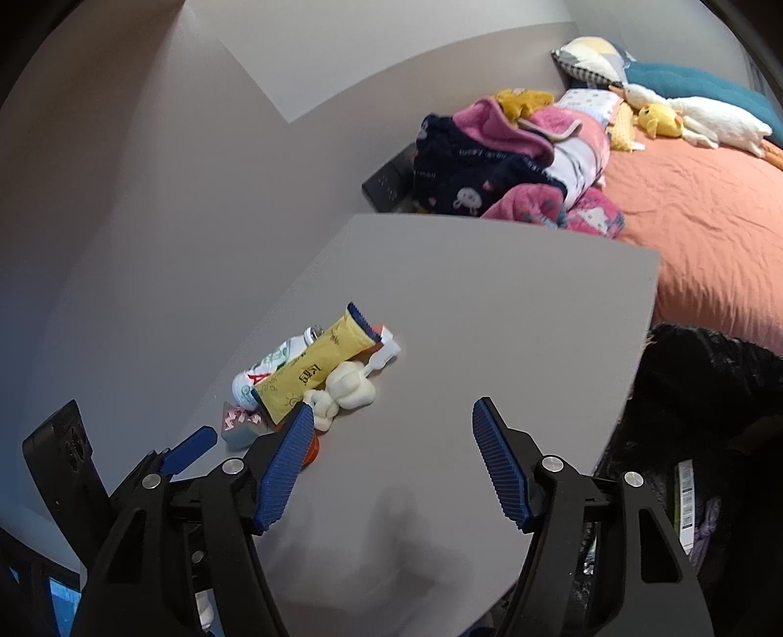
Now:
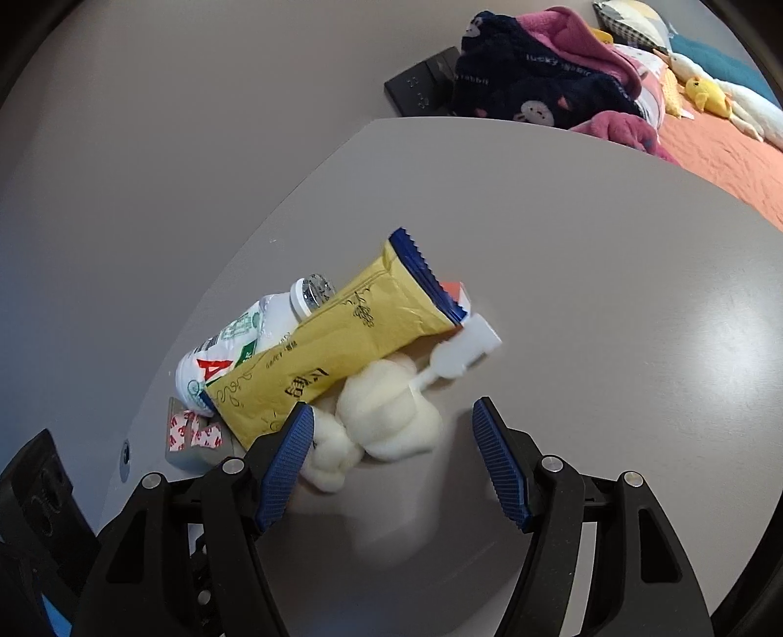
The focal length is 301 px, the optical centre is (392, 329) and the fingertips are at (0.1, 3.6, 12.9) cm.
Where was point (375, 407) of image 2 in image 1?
[340, 378]
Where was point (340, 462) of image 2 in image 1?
[327, 410]
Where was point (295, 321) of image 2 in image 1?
[305, 347]
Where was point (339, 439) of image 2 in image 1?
[326, 397]
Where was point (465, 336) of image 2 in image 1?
[384, 349]
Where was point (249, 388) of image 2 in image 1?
[281, 379]
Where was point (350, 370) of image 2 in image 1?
[330, 367]
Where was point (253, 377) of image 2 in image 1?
[283, 373]
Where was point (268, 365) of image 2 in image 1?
[291, 366]
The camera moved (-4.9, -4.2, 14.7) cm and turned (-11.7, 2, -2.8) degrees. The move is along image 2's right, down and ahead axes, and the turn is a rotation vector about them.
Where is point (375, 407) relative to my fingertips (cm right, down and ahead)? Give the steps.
Same point in image 1: (340, 378)
Lens distortion: small
Corrected for the turn = (340, 378) rotated by (11.7, -2, 2.8) degrees = (329, 313)
Parallax in y = 313 − 407 = -94 px
Pixels from centre = 313 − 329 = -16 px
Depth = (focal length × move down − pixels from centre × move ahead) ÷ parallax = (301 × (-4.2) − (-16) × 14.7) ÷ (-94) = (-1264.2 − (-235.2)) ÷ (-94) = -1029 ÷ (-94) = 10.9 cm
Right of the camera = (x − centre x) × depth ÷ focal length = (375 − 392) × 10.9 ÷ 301 = -0.6 cm
Down from the camera = (y − centre y) × depth ÷ focal length = (407 − 329) × 10.9 ÷ 301 = 2.8 cm
From the fingertips = (right, down, depth) − fingertips = (-0.6, 2.8, 10.9) − (0.1, 3.6, 12.9) = (-0.7, -0.8, -2.0) cm
Between the fingers? maybe
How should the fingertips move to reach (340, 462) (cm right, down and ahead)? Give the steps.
Same point in image 1: (327, 410)
Lens distortion: small
Corrected for the turn = (327, 410) rotated by (11.7, -2, 2.8) degrees = (316, 344)
Parallax in y = 344 − 462 = -118 px
Pixels from centre = 344 − 329 = 15 px
Depth = (focal length × move down − pixels from centre × move ahead) ÷ parallax = (301 × (-4.2) − 15 × 14.7) ÷ (-118) = (-1264.2 − 220.5) ÷ (-118) = -1484.7 ÷ (-118) = 12.6 cm
Right of the camera ≈ -2.3 cm
Down from the camera ≈ 6.0 cm
From the fingertips = (right, down, depth) − fingertips = (-2.3, 6.0, 12.6) − (0.1, 3.6, 12.9) = (-2.4, 2.4, -0.3) cm
Between the fingers? no
